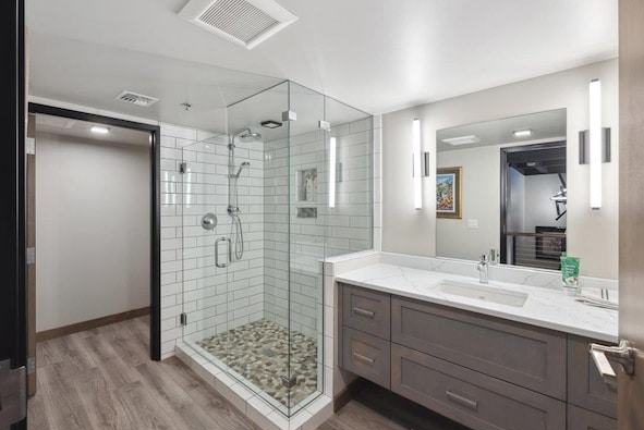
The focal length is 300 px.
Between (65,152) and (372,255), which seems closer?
(372,255)

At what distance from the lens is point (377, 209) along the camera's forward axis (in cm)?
276

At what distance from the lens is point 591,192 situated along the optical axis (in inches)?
69.4

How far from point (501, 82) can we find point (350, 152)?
1.18 m

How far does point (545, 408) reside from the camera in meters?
1.36

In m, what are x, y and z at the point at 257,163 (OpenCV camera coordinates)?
(-0.54, -0.43, 2.47)

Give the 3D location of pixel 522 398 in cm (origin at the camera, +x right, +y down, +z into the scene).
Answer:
(94, 86, 142)

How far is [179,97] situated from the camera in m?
2.20

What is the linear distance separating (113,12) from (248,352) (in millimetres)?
2418

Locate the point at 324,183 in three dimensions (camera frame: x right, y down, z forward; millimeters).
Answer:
(14, -252, 2364)

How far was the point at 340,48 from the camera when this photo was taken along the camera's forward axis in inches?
62.9

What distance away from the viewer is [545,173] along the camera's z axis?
195 cm

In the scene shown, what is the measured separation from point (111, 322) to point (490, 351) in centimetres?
398

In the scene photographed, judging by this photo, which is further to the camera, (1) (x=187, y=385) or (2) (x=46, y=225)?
(2) (x=46, y=225)

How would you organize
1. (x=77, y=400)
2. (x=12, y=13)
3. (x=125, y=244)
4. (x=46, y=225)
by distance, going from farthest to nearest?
(x=125, y=244) > (x=46, y=225) > (x=77, y=400) > (x=12, y=13)

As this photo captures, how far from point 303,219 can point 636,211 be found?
173 centimetres

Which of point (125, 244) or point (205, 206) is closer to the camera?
point (205, 206)

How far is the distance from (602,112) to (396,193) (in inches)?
53.6

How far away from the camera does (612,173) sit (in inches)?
67.5

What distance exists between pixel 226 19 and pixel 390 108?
1.61 metres

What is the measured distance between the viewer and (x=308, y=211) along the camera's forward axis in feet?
7.30

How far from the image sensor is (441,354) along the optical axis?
1.66 m

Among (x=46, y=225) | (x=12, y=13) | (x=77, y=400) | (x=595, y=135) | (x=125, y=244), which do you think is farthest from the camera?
(x=125, y=244)
